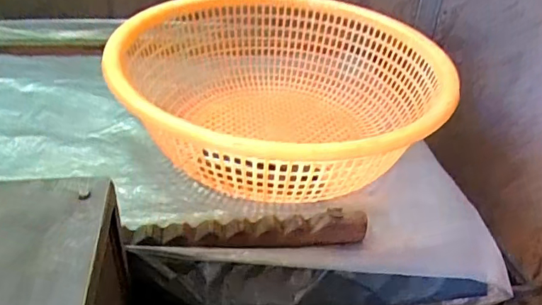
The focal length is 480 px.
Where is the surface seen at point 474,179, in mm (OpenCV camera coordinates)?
(525, 70, 1216)

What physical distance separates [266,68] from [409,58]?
0.761 feet

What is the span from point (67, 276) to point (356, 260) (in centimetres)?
27.2

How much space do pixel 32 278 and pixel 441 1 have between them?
0.925 meters

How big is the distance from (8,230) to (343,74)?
0.532 meters

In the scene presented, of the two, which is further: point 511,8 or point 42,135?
point 511,8

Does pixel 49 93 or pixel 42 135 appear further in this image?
pixel 49 93

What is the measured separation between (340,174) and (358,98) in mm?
266

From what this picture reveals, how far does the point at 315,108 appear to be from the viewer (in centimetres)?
71.7

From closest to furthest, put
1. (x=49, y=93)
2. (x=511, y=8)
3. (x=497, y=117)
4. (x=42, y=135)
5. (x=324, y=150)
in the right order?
1. (x=324, y=150)
2. (x=42, y=135)
3. (x=49, y=93)
4. (x=511, y=8)
5. (x=497, y=117)

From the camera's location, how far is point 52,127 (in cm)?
61.9

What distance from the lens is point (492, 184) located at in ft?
4.106

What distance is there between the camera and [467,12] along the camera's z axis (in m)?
0.985

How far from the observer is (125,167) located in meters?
0.569

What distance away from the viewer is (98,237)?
1.105ft

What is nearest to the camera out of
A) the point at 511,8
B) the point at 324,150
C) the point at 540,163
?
the point at 324,150

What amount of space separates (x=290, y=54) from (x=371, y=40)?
0.440 ft

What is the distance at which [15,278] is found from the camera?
1.008ft

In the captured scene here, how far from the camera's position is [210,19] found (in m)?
0.699

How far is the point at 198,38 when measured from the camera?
0.694 metres

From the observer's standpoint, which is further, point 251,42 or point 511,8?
point 511,8

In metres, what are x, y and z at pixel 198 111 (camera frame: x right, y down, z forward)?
(-0.103, -0.059, 0.680)

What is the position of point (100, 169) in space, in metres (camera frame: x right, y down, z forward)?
(-0.203, 0.020, 0.570)
